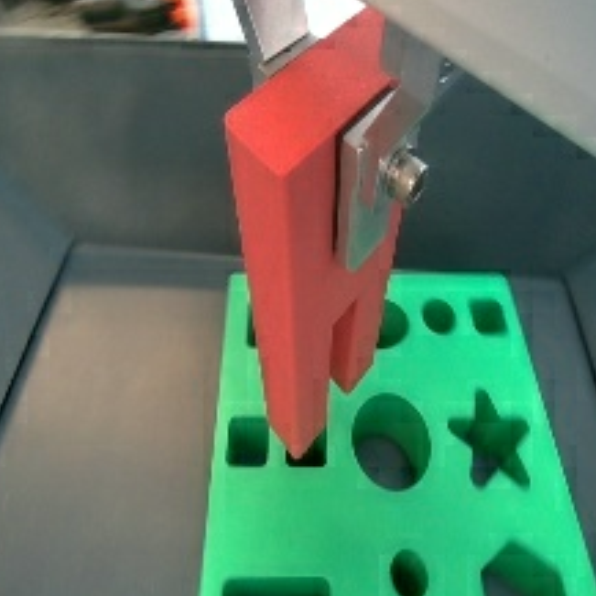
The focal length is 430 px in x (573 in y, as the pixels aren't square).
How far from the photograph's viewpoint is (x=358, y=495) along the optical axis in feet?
0.89

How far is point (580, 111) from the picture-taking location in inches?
2.51

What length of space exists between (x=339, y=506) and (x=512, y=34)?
9.41 inches

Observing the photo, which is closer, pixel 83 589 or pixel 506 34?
pixel 506 34

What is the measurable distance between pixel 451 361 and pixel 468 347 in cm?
1.7

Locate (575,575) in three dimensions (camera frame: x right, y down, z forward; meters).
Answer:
(0.163, 0.122, 0.248)

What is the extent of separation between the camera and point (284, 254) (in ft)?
0.42

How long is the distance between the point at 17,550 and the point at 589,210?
1.652ft

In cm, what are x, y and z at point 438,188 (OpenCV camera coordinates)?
(12.7, -7.4, 38.3)

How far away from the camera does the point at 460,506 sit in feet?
0.87

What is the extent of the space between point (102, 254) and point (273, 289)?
34.1 centimetres

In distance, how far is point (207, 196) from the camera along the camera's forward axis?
400mm

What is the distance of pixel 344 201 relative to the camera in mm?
127

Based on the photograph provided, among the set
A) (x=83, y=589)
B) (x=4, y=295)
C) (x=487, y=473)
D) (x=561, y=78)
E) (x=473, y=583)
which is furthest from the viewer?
(x=4, y=295)

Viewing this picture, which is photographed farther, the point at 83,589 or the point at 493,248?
the point at 493,248

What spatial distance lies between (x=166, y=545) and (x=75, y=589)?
61 mm

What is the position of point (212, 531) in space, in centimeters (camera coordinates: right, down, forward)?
(-5.1, 10.6, 26.0)

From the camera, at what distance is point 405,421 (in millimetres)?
313

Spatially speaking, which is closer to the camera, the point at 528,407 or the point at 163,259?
the point at 528,407

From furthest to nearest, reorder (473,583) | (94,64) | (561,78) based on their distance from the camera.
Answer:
(94,64)
(473,583)
(561,78)

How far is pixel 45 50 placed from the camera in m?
0.34

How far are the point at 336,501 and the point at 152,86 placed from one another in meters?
0.28

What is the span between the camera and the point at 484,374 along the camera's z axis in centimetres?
31.1
